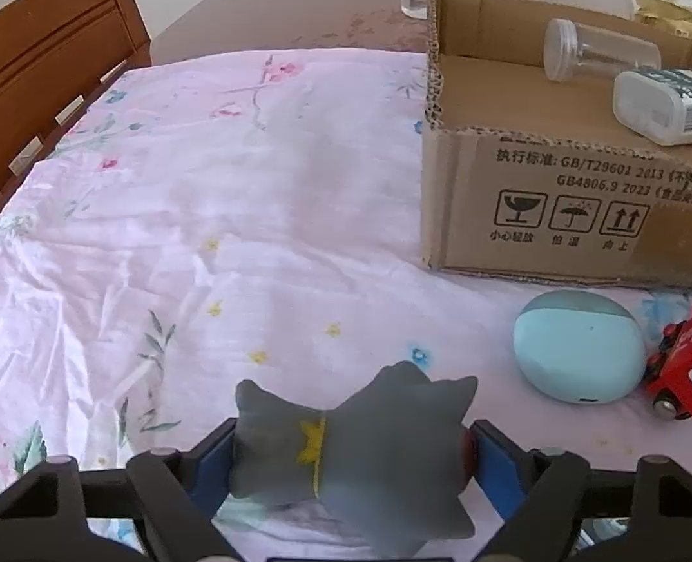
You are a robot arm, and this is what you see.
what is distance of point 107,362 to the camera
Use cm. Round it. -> 19 centimetres
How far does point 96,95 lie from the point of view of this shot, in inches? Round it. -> 16 inches
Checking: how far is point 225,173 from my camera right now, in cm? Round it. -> 28 centimetres
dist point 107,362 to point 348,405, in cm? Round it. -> 12 centimetres
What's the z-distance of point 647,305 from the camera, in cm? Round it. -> 20 centimetres
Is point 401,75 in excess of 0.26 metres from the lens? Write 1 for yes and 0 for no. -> 1
